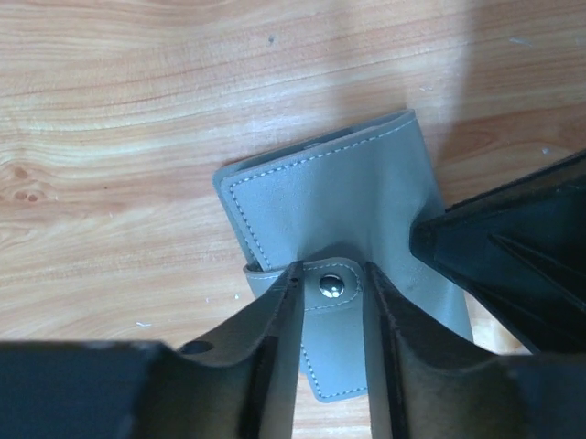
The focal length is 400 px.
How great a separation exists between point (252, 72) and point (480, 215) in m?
0.094

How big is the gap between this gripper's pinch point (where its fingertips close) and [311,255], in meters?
0.010

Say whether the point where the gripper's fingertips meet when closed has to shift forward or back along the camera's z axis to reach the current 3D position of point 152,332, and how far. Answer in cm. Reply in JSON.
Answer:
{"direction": "forward", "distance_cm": 5.3}

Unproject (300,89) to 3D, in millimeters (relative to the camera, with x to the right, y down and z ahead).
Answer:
(3, -47, 145)

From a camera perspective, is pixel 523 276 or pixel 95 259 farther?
pixel 95 259

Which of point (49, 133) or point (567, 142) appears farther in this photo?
point (49, 133)

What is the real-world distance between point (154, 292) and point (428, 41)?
6.21 inches

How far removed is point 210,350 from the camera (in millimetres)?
71

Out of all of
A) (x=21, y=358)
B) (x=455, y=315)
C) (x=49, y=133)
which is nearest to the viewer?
(x=21, y=358)

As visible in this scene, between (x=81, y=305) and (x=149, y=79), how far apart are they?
0.117 meters

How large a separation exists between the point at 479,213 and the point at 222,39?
4.18 inches

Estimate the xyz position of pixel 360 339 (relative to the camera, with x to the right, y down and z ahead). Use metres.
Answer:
(0.027, 0.048, 0.156)

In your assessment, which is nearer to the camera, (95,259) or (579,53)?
(579,53)

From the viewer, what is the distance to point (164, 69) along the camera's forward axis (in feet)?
0.499

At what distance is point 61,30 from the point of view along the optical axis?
154 millimetres

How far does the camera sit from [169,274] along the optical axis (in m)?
0.187

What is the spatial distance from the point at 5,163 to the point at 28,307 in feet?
0.244

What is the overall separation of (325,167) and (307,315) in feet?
0.191

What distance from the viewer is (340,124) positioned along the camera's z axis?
14.7 centimetres

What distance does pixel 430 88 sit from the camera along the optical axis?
0.445ft

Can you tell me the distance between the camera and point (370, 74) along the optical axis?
13.8 centimetres

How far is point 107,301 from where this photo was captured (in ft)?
0.654

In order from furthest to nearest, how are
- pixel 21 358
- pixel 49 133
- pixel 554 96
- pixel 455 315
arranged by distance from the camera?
pixel 49 133
pixel 455 315
pixel 554 96
pixel 21 358

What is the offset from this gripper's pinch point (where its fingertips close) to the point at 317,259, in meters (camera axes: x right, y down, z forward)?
(-0.006, -0.004, -0.003)

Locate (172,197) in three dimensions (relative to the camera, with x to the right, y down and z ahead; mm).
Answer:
(-50, -9, 171)

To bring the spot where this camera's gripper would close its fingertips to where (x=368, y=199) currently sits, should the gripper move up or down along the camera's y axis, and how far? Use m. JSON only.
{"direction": "up", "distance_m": 0.026}

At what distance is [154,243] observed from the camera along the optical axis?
18.2 centimetres
